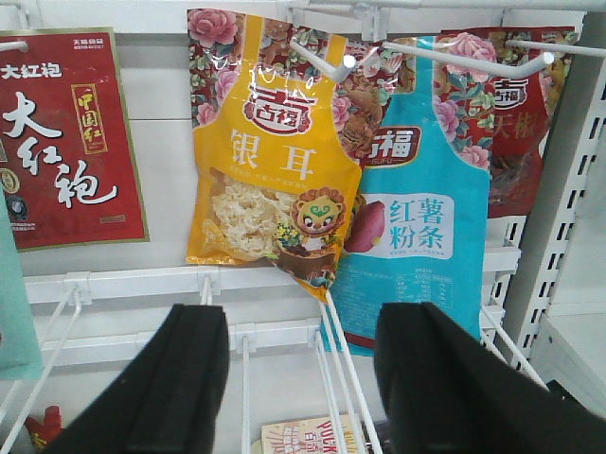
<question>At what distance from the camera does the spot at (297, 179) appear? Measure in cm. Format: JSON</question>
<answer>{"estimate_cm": 45.7}</answer>
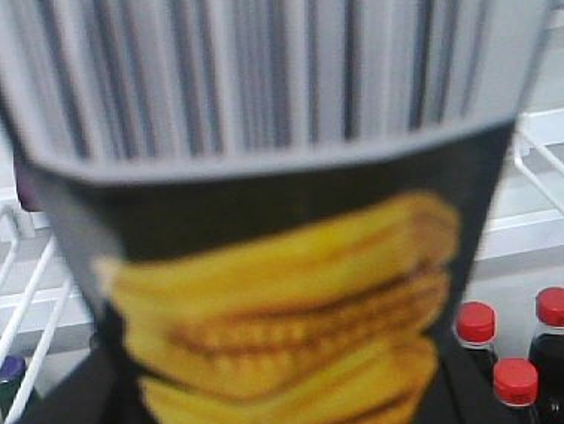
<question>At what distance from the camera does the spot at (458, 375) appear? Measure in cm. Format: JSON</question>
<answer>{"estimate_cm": 9.5}</answer>
